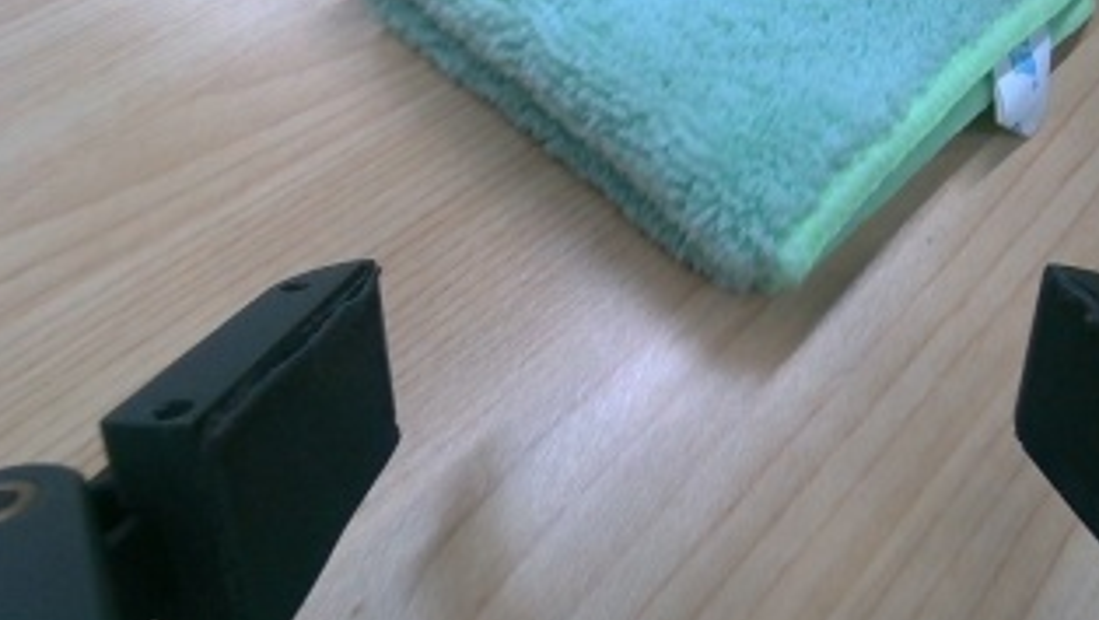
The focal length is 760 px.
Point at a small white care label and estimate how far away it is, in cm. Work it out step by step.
Pixel: (1020, 75)
Edge pixels: (1019, 134), (1024, 43)
Size in the image = √((1024 - 1019)² + (134 - 43)²) = 91 px
True size ≈ 1.8 cm
Distance from the camera = focal length × true size / size in the image = 760 × 1.8 / 91 = 15.0 cm
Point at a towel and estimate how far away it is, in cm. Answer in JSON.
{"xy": [736, 43], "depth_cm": 13.8}
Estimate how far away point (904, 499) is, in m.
0.13
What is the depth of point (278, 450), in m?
0.07
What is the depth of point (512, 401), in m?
0.13
